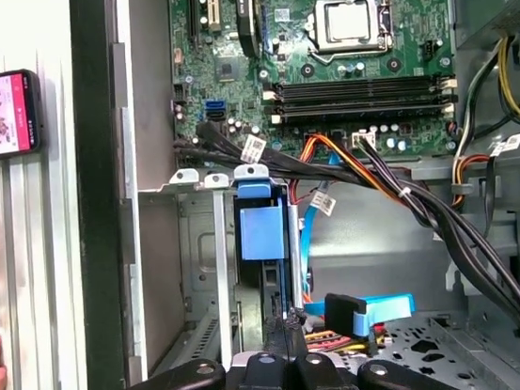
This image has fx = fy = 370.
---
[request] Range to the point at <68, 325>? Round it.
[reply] 36 centimeters
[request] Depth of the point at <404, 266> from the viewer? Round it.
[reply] 34 centimeters
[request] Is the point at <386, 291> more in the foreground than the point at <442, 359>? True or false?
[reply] false
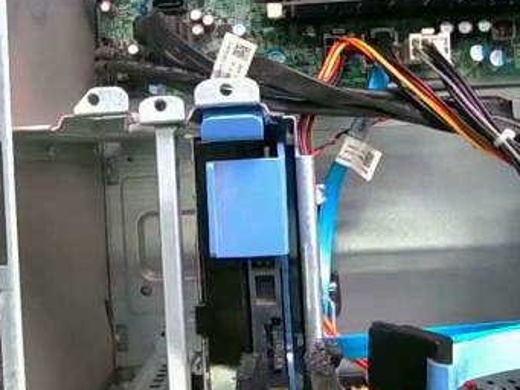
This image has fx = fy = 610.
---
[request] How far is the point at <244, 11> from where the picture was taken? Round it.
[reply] 30 centimeters
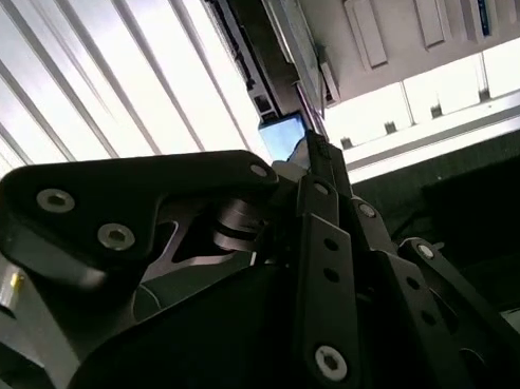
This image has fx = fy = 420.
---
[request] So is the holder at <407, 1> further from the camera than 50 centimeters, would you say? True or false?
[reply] false
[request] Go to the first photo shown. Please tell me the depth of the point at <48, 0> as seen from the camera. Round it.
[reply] 36 centimeters
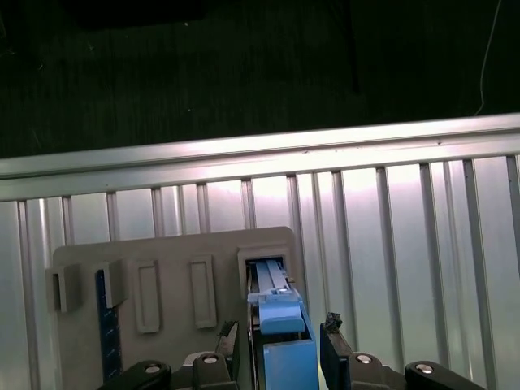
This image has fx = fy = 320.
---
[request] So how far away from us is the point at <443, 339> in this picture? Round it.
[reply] 28 centimeters
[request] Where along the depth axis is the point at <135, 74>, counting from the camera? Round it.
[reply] 106 centimeters
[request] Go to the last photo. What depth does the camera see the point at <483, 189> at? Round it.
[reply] 29 centimeters
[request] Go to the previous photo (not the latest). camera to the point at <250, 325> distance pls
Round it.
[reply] 8 centimeters
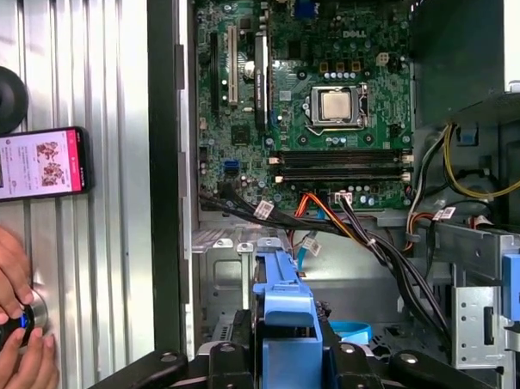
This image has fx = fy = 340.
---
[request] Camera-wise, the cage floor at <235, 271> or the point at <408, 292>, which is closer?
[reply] the point at <408, 292>
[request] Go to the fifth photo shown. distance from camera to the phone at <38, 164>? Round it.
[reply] 40 centimeters
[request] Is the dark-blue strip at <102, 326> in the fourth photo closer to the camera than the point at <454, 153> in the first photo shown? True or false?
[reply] true
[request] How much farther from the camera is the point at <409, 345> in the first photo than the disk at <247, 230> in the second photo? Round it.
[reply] 13 centimeters
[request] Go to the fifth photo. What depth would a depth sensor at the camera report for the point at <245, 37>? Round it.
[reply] 38 centimeters
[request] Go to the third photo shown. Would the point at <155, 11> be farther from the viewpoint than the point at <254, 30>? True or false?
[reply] true
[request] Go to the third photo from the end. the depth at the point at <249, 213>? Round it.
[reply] 12 centimeters
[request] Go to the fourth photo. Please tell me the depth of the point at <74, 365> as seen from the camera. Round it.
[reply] 27 centimeters
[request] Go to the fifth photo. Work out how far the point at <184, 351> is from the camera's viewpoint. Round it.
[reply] 24 centimeters
